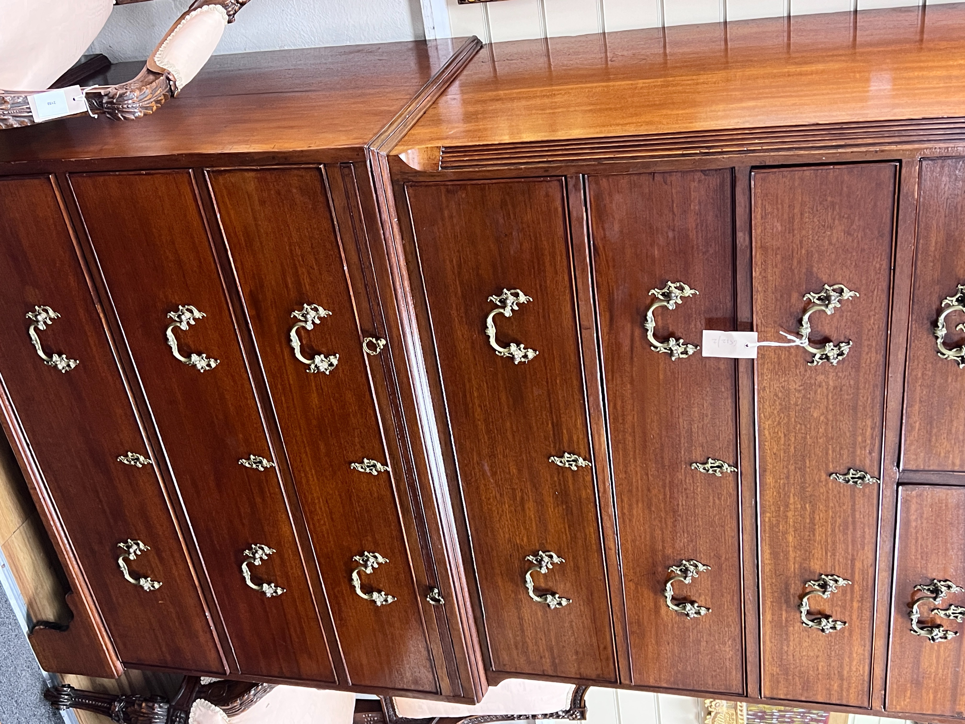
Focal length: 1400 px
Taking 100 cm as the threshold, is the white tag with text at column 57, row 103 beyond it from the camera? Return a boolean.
true
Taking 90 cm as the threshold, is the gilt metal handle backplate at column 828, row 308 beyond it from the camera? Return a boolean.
true
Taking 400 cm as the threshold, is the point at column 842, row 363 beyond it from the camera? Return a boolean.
false
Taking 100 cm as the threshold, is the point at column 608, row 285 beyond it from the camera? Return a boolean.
true
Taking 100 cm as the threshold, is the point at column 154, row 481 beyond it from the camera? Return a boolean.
true
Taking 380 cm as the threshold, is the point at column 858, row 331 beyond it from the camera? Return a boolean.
false
